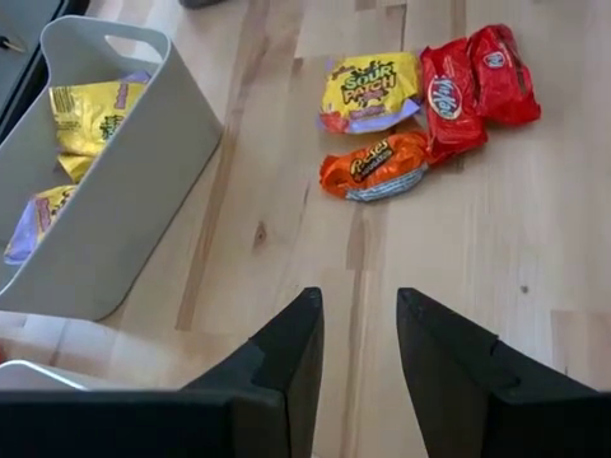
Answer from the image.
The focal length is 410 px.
(1) What is the real-world size of the orange candy wrapper at its longest?
Solution: ~6.4 cm
(2) In the real world, how wide is the yellow packet @ (x=372, y=96)?
Solution: ~6.6 cm
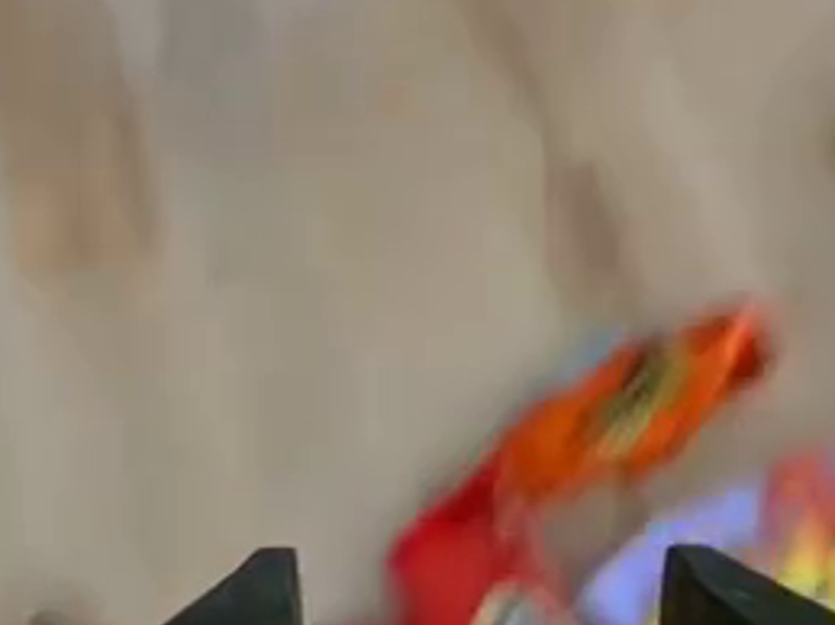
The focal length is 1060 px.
(3) What is the real-world size of the orange wrapper at its longest?
Solution: ~6.9 cm
(4) In the real world, how wide is the orange wrapper?
Solution: ~2.6 cm
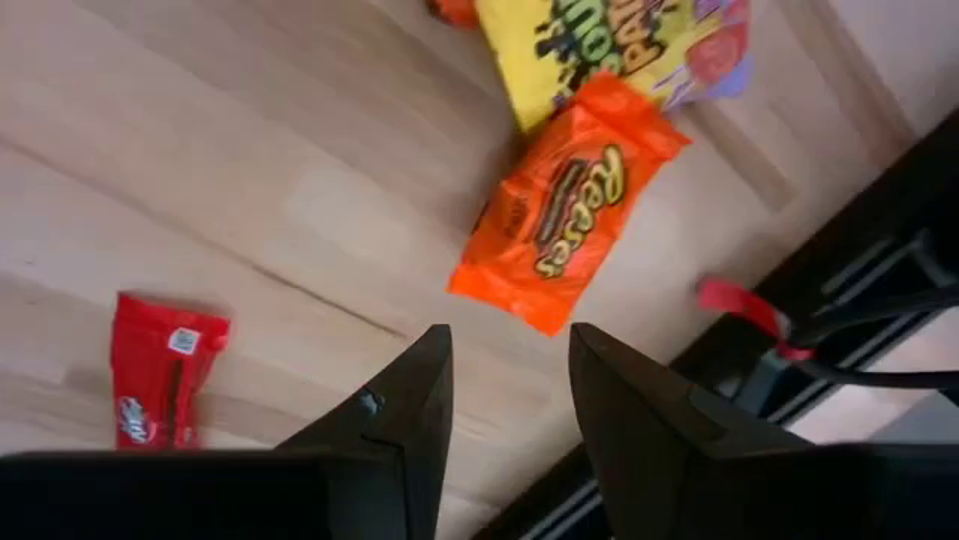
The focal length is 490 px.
(5) What is the real-world size of the orange pouch @ (x=555, y=216) at its longest?
Solution: ~8.2 cm
